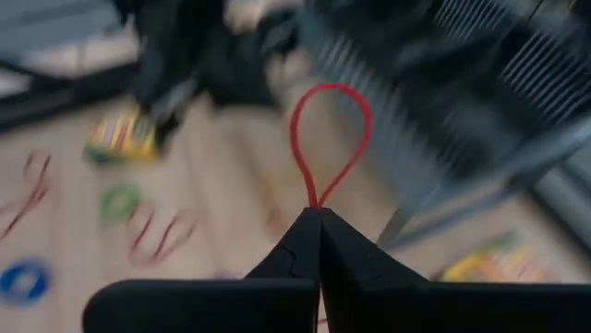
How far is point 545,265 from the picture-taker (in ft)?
1.029

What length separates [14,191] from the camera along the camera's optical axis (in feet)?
1.352

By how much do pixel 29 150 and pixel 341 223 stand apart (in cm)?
54.8

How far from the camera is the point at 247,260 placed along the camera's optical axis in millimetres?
355

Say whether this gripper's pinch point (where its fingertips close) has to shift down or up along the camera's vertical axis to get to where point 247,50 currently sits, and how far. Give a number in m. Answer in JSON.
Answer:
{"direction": "up", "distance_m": 0.124}

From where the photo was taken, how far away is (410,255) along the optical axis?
35.1cm

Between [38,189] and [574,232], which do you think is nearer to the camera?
[574,232]

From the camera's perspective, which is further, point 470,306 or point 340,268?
point 340,268

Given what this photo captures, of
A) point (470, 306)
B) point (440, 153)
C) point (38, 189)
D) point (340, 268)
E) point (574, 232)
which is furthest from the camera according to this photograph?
point (38, 189)

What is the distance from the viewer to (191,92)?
0.878 ft

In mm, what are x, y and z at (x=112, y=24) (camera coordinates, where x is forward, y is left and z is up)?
(597, 364, 291)

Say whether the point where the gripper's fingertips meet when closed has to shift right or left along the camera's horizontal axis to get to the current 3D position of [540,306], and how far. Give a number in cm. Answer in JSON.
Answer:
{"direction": "right", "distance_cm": 1.9}

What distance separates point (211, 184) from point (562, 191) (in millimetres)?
460

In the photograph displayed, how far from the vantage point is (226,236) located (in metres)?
0.371

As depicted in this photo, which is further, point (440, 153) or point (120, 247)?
point (120, 247)

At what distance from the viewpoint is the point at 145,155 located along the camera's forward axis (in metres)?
0.427

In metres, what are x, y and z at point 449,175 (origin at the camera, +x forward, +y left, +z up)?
(0.251, -0.131, -0.005)

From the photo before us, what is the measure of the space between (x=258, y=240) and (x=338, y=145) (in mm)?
177

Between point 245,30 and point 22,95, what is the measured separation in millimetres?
447

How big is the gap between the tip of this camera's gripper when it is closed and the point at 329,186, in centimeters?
29.5

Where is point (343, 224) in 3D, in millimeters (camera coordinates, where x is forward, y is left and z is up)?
(89, -15, -16)

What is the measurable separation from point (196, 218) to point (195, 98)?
171mm

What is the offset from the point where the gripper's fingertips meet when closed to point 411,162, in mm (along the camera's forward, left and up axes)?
(150, -92, 24)

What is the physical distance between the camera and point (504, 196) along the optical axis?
0.386m

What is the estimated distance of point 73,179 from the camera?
1.374 feet

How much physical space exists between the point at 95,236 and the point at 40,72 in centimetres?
34.8

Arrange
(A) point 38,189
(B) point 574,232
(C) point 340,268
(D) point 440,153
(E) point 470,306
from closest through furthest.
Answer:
(E) point 470,306, (C) point 340,268, (D) point 440,153, (B) point 574,232, (A) point 38,189
